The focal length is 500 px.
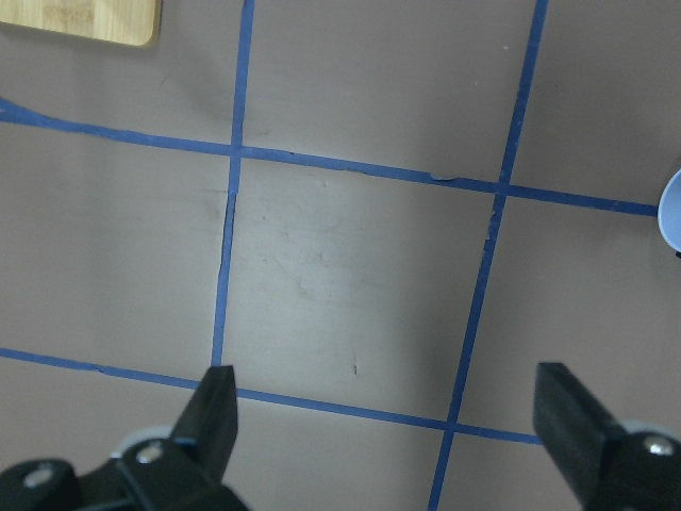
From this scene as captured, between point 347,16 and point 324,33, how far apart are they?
2.4 cm

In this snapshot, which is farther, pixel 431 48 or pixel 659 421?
pixel 659 421

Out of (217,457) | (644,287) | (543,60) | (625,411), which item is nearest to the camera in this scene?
(217,457)

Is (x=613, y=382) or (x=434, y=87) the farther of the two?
(x=613, y=382)

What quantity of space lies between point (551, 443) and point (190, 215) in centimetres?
39.2

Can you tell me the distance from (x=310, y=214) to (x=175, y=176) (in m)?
0.127

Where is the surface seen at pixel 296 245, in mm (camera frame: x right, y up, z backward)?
(-49, 8, -459)

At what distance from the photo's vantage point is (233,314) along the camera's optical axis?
479 mm

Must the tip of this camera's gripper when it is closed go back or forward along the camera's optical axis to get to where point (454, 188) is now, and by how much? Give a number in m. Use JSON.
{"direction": "forward", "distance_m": 0.280}

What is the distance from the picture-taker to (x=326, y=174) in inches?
17.42

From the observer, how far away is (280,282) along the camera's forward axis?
1.537ft

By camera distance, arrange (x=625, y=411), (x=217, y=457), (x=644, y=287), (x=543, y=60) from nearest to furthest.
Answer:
(x=217, y=457), (x=543, y=60), (x=644, y=287), (x=625, y=411)

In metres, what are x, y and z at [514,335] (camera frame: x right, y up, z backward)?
(0.155, -0.077, -0.467)

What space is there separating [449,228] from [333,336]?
0.150m

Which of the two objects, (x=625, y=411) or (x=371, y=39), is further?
(x=625, y=411)

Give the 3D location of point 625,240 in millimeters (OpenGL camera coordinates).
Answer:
(244, 12, -441)

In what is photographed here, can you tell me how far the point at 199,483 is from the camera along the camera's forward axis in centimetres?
8.5

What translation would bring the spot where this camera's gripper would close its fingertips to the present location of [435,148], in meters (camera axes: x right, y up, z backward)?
(0.063, 0.130, -0.272)

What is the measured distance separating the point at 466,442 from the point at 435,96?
33.2cm

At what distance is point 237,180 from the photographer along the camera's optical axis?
0.448 meters

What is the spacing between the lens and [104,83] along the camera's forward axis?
0.435m

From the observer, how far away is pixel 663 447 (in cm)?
9.6

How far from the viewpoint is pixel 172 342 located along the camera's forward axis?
1.604 ft

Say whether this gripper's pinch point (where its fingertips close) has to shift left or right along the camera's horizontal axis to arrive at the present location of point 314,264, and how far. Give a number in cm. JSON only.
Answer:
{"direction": "left", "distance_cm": 4.4}

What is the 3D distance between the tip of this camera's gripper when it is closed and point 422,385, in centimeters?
34.2

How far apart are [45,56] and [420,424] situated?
0.483 meters

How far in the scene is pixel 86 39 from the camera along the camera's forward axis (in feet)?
1.403
